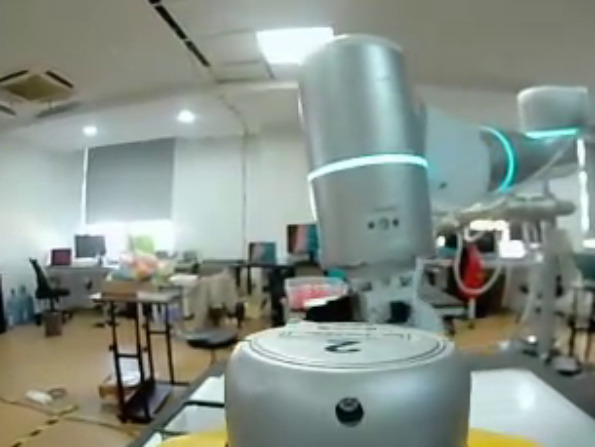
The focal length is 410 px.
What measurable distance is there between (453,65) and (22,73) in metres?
4.036

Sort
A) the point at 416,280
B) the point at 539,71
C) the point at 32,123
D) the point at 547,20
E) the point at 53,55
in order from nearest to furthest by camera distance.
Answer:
the point at 416,280 → the point at 547,20 → the point at 53,55 → the point at 539,71 → the point at 32,123

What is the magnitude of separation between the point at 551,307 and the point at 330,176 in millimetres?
2262

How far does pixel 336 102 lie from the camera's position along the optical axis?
313 millimetres

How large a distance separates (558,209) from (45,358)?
4.114 metres

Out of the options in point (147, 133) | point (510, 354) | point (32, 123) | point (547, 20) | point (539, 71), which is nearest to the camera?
point (510, 354)

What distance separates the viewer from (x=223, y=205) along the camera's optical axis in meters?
4.979

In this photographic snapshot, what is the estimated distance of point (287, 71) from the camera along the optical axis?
3851 mm

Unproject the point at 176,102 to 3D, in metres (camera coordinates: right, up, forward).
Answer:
(-1.332, 1.312, 4.233)

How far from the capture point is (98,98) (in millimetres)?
4072

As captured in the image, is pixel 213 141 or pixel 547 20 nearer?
pixel 547 20

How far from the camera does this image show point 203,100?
4258 millimetres

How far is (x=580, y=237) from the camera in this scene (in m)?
3.909

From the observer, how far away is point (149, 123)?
4781 millimetres

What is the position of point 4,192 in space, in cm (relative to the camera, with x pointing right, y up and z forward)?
(-370.1, 46.0, 423.5)

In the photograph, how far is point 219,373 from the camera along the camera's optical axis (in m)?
0.760

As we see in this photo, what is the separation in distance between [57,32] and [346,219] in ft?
10.791

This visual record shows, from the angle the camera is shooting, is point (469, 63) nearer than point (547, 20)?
No

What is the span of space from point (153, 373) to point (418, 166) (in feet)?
9.050

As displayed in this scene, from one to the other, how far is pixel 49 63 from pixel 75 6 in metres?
0.987

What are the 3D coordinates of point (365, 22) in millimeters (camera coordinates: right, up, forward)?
(473, 1542, 2861)

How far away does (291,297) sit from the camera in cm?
163.4

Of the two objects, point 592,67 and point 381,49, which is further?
point 592,67
